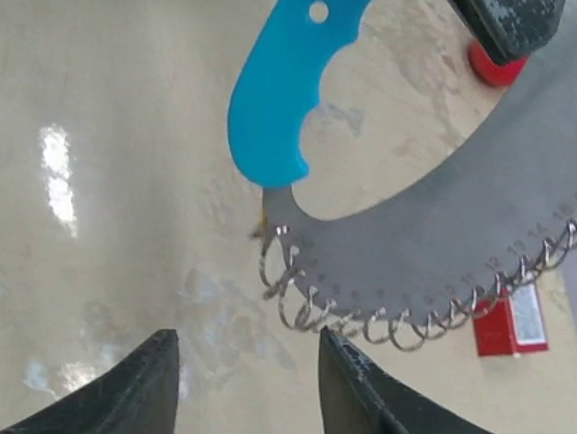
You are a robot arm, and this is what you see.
The surface at (302, 247) or the surface at (570, 292), which one's closer?
Answer: the surface at (302, 247)
I'd like to know how much farther the surface at (382, 131) is than the surface at (197, 104) from where the camera is.
Answer: 9.5 cm
depth of the surface at (24, 301)
Answer: 36.5 cm
In this picture, how far from the camera is the surface at (199, 244)?
Answer: 44.1 cm
What is the depth value of the surface at (291, 308)?
Answer: 46.3 cm
Please compute the straight-line distance between the surface at (302, 247) and the surface at (382, 131).
Answer: 38.9 cm
I need the actual distance from the surface at (197, 104) to the surface at (24, 301), not the on-screen one.
Answer: 21.6 cm
